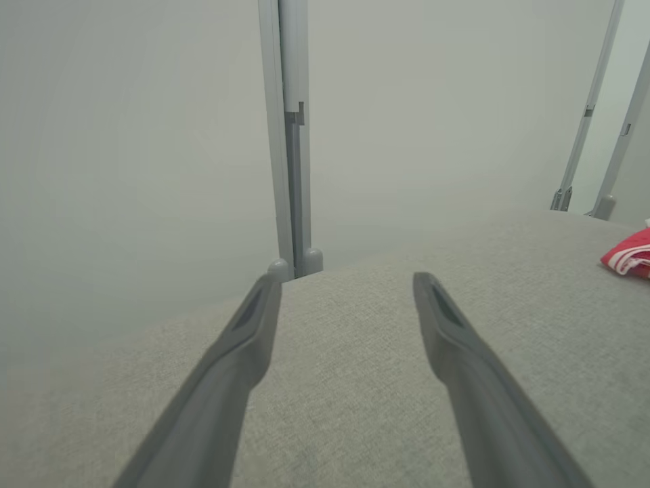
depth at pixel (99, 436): 16 centimeters
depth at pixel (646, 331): 21 centimeters
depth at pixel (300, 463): 14 centimeters
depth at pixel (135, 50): 40 centimeters
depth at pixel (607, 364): 19 centimeters
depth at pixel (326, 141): 58 centimeters
